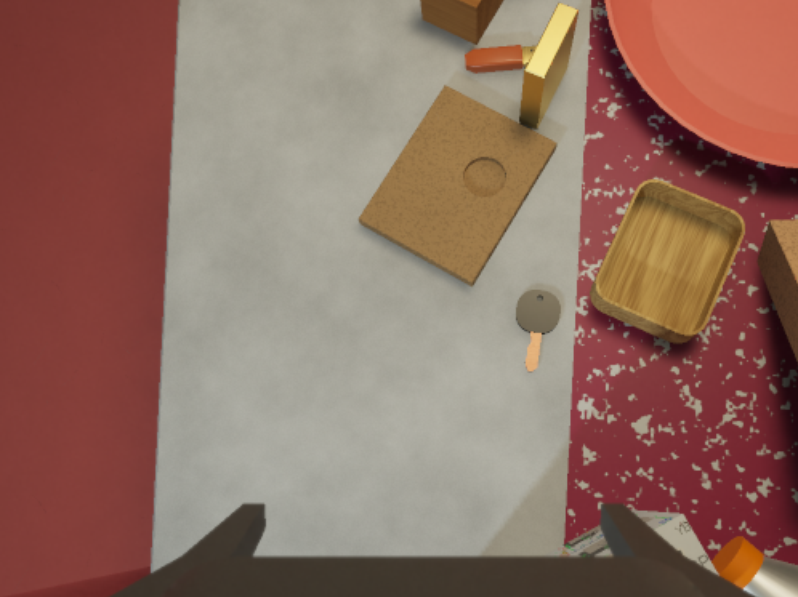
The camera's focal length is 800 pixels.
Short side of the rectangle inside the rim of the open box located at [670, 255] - 0.06 m
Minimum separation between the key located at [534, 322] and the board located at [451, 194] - 0.03 m
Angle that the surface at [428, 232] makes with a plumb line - 90°
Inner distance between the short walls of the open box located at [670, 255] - 0.08 m
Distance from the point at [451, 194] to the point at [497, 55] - 0.10 m
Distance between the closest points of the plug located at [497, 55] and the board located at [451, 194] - 0.02 m
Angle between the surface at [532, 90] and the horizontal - 90°
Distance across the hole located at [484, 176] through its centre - 0.03 m
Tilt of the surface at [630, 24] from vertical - 54°
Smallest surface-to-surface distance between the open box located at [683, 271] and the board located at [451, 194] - 0.06 m
